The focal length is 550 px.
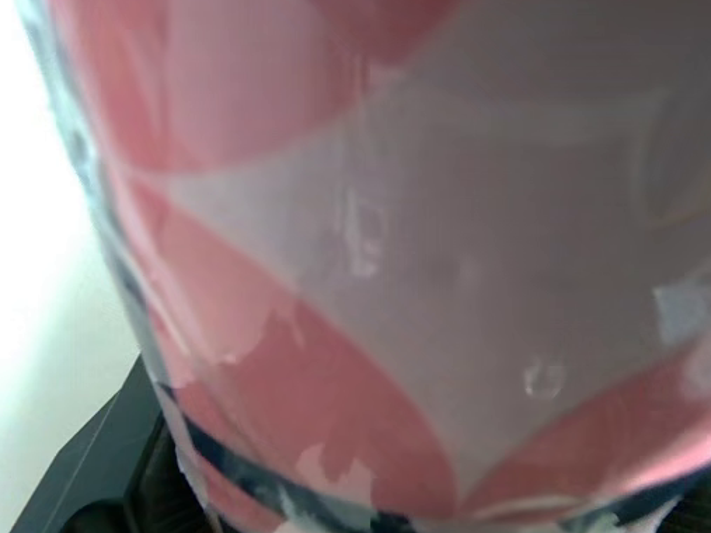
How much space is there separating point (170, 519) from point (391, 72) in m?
0.058

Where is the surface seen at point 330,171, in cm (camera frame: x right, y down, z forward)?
(-0.2, -0.9, 5.4)

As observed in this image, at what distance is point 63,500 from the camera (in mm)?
60

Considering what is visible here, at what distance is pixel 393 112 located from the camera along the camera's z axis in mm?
53

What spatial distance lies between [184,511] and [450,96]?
6.0 centimetres

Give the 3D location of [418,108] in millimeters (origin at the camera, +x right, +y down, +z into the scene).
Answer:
(6, -15, 53)

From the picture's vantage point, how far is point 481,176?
0.176ft

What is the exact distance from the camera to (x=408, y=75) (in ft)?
0.172

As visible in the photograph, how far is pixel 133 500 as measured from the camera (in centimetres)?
6.1

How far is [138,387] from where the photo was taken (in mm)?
73

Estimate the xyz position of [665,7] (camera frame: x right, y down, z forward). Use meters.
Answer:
(0.030, -0.025, 0.052)

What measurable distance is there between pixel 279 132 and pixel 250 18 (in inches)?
0.45

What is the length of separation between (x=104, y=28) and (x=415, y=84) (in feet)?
0.125

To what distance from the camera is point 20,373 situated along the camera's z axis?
134mm

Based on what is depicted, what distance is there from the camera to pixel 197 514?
2.89 inches

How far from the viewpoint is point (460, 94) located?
5.3 centimetres

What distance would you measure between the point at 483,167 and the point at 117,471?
0.052 metres
